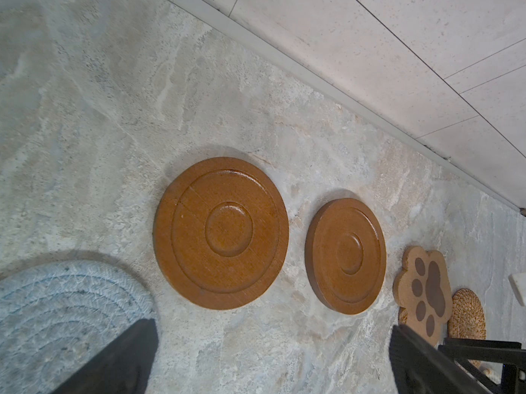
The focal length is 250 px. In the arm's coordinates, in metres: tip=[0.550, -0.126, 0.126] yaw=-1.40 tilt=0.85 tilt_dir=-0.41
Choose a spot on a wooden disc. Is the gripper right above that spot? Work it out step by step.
Wooden disc: pixel (222, 220)
Where the gripper would land: (192, 292)
Gap right in the picture ≈ 0.020 m
Gap up in the picture ≈ 0.048 m
Picture right, in the arm's axes = (cos(yaw), sin(yaw)) = (cos(-1.40), sin(-1.40)) = (0.170, -0.985)
Picture up, in the arm's axes = (-sin(yaw), cos(yaw)) = (0.985, 0.170)
Move = gap right × picture right + gap up × picture up = 0.020 × (0.170, -0.985) + 0.048 × (0.985, 0.170) = (0.051, -0.012) m
Target = tip + move = (0.550, -0.126) + (0.051, -0.012) = (0.601, -0.138) m
Length of the move = √(0.051² + (-0.012)²) = 0.052 m
Lined up (within 0.02 m)? 0.052 ≥ 0.02, so no
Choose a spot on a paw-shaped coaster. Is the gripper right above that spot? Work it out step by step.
Paw-shaped coaster: pixel (421, 287)
Where the gripper would land: (192, 292)
Gap right in the picture ≈ 0.292 m
Gap up in the picture ≈ -0.020 m
Picture right, in the arm's axes = (cos(yaw), sin(yaw)) = (cos(-1.40), sin(-1.40)) = (0.170, -0.985)
Picture up, in the arm's axes = (-sin(yaw), cos(yaw)) = (0.985, 0.170)
Move = gap right × picture right + gap up × picture up = 0.292 × (0.170, -0.985) + (-0.020) × (0.985, 0.170) = (0.030, -0.291) m
Target = tip + move = (0.550, -0.126) + (0.030, -0.291) = (0.580, -0.417) m
Length of the move = √(0.030² + (-0.291)²) = 0.293 m
Lined up (within 0.02 m)? 0.293 ≥ 0.02, so no
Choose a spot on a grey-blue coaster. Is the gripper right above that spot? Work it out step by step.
Grey-blue coaster: pixel (42, 320)
Where the gripper would land: (192, 292)
Gap right in the picture ≈ -0.082 m
Gap up in the picture ≈ -0.008 m
Picture right, in the arm's axes = (cos(yaw), sin(yaw)) = (cos(-1.40), sin(-1.40)) = (0.170, -0.985)
Picture up, in the arm's axes = (-sin(yaw), cos(yaw)) = (0.985, 0.170)
Move = gap right × picture right + gap up × picture up = -0.082 × (0.170, -0.985) + (-0.008) × (0.985, 0.170) = (-0.022, 0.079) m
Target = tip + move = (0.550, -0.126) + (-0.022, 0.079) = (0.528, -0.047) m
Length of the move = √((-0.022)² + 0.079²) = 0.082 m
Lined up (within 0.02 m)? 0.082 ≥ 0.02, so no
